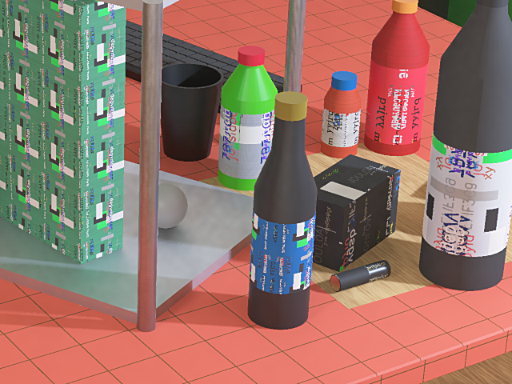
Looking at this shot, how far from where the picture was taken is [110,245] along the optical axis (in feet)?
5.470

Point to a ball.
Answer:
[171, 206]

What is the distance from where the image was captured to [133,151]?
6.325 feet

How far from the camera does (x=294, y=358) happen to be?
1.528 m

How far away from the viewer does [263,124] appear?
1.815 m

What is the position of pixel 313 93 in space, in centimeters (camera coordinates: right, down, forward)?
(7.4, -12.9, 211.7)

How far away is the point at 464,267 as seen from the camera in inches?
64.94

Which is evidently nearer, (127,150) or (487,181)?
(487,181)

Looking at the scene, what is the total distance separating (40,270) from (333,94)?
458 millimetres

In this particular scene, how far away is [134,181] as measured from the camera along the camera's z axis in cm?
182.7

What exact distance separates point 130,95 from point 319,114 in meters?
0.243

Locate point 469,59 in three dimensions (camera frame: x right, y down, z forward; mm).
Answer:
(205, -127, 1565)

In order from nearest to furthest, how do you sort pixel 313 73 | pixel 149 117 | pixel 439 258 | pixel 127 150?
pixel 149 117, pixel 439 258, pixel 127 150, pixel 313 73

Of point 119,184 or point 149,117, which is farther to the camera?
point 119,184

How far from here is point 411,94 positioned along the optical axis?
192.0cm

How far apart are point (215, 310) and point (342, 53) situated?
736mm

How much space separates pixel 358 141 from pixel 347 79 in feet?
0.276

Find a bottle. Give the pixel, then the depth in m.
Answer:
(283,223), 1.524 m

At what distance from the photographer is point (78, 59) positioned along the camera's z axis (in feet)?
5.090
